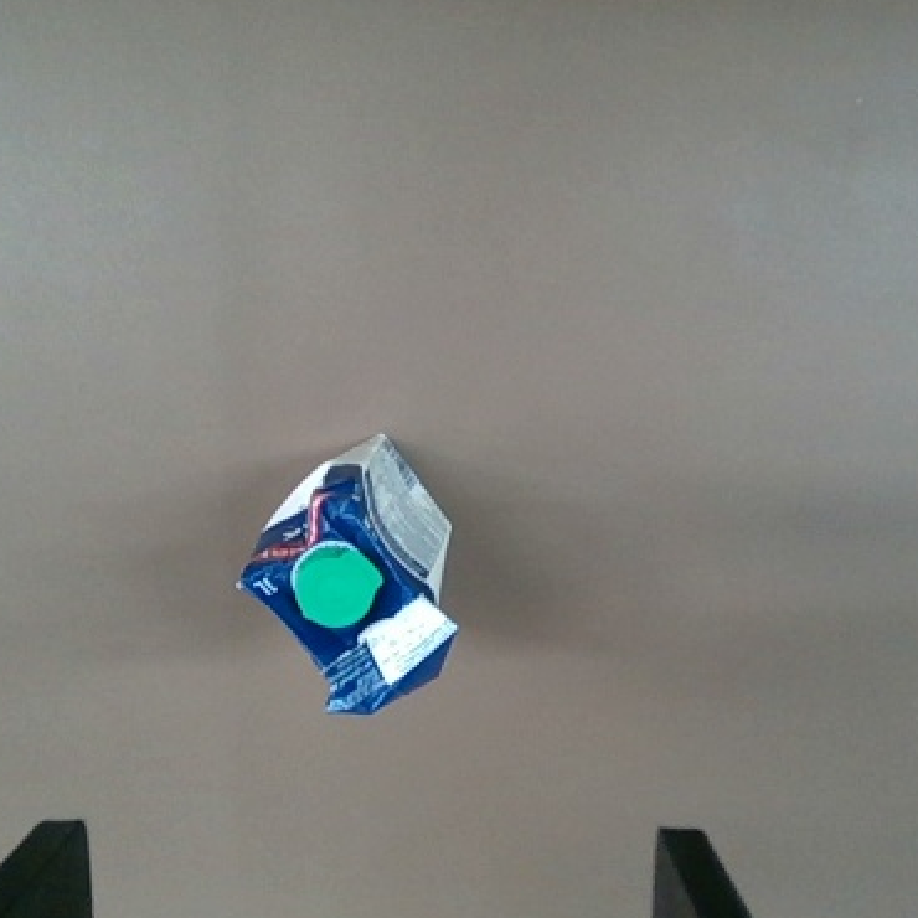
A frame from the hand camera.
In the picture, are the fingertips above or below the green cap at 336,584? Below
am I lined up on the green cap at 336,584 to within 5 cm Yes
